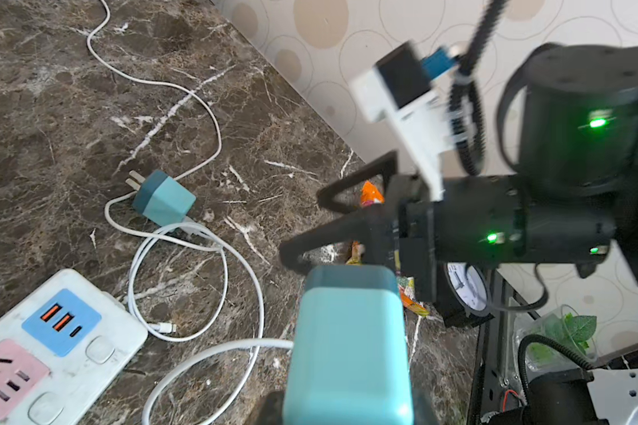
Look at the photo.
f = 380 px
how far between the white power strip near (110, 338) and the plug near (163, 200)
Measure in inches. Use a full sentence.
The distance separating the white power strip near (110, 338) and the plug near (163, 200) is roughly 4.6 inches.

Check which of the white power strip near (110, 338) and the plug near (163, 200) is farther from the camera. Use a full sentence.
Between the plug near (163, 200) and the white power strip near (110, 338), the one that lies farther from the camera is the plug.

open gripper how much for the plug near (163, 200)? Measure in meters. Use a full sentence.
The plug near (163, 200) has a width of 0.042 meters.

